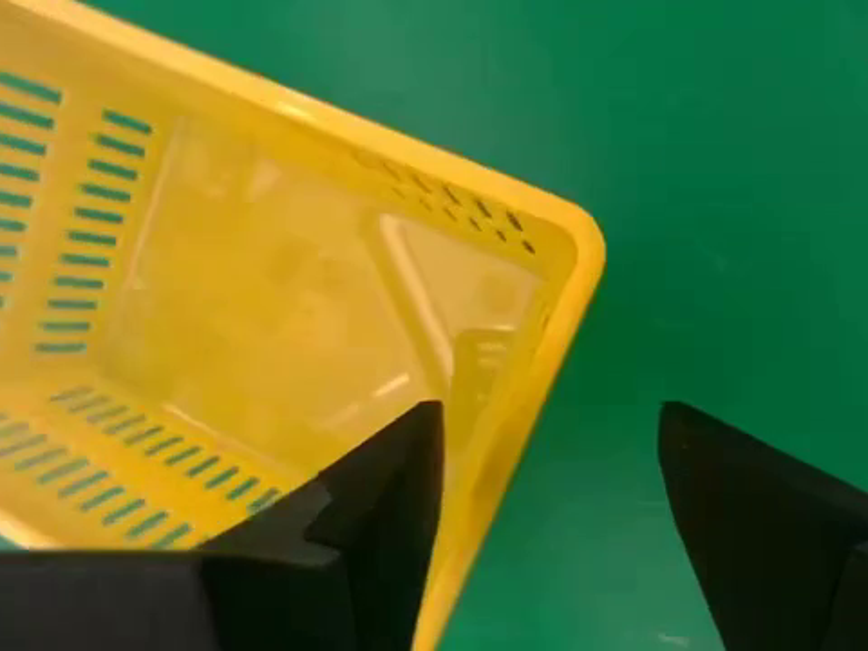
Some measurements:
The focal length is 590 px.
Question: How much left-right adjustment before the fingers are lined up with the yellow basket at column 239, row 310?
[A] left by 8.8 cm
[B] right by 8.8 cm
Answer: [A] left by 8.8 cm

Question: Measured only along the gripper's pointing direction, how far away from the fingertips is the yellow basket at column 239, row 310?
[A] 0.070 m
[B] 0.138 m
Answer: [A] 0.070 m

